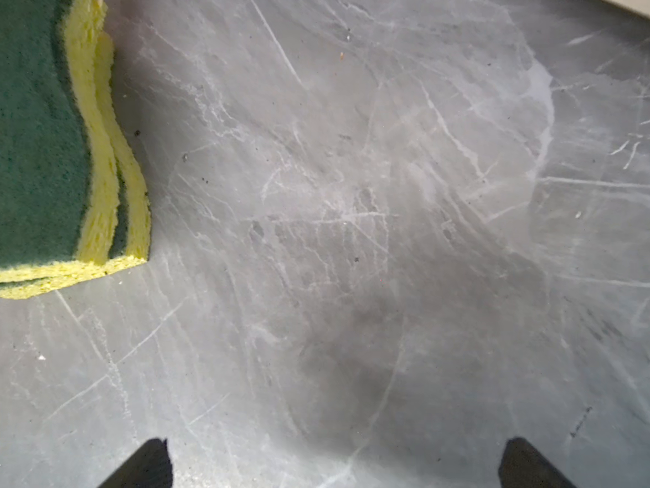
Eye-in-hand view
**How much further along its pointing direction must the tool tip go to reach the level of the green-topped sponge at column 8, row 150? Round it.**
7 cm

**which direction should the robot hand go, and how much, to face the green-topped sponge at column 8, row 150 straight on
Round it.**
11 cm left, then 6 cm up

